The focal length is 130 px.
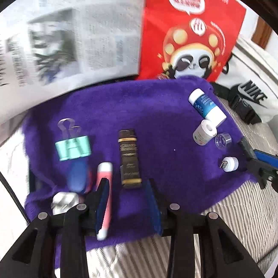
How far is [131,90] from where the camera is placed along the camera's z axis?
0.684 feet

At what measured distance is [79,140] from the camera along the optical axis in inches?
6.06

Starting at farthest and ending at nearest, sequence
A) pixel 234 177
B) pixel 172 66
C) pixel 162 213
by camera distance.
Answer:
1. pixel 172 66
2. pixel 234 177
3. pixel 162 213

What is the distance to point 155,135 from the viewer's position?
0.637 ft

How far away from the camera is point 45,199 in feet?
0.35

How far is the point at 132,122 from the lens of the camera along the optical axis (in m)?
0.20

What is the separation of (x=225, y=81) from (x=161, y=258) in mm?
401

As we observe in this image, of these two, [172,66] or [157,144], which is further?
[172,66]

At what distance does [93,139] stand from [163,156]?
0.10 meters

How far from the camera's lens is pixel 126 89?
205 mm

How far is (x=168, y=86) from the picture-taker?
8.90 inches

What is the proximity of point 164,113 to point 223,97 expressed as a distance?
210 mm

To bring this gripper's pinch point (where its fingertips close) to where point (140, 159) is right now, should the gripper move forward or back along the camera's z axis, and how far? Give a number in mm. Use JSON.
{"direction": "forward", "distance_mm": 45}

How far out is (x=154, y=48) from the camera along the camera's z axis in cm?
17.6

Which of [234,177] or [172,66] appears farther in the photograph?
[172,66]

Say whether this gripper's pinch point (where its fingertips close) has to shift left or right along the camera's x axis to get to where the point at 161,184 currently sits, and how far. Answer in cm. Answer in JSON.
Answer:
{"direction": "right", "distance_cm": 4.1}

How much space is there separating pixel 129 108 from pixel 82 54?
0.12 m

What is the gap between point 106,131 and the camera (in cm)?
18.6

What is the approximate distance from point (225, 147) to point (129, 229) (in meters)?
0.19

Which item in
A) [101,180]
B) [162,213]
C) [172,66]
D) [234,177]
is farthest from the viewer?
[172,66]

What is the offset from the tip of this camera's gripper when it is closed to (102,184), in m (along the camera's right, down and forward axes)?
(-0.018, -0.007, -0.026)

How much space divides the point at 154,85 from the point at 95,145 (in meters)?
0.14

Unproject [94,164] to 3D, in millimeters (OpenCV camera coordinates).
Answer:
(-57, 33, 159)

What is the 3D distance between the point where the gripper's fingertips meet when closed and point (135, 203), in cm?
3.7

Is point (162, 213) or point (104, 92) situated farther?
point (104, 92)

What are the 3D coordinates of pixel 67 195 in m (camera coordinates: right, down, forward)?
(-0.072, 0.057, 0.111)

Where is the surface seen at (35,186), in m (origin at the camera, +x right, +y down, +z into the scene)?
(-0.118, 0.053, 0.110)
